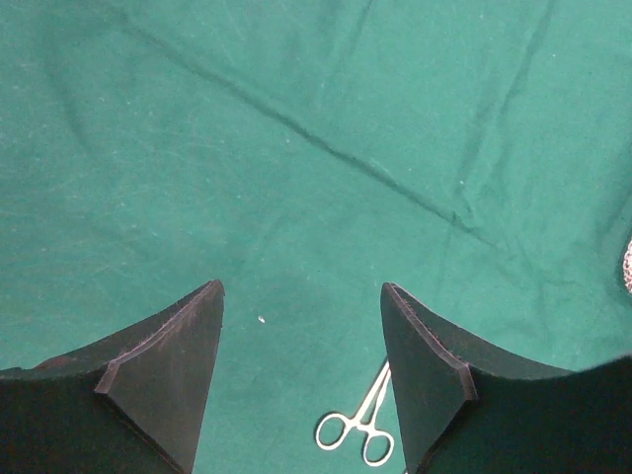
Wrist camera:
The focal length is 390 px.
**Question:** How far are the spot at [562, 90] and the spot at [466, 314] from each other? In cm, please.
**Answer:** About 21.2 cm

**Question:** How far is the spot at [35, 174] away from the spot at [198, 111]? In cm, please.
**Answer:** About 10.8 cm

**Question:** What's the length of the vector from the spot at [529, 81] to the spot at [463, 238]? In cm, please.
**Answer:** About 14.7 cm

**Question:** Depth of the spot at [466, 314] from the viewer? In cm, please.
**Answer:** About 31.7 cm

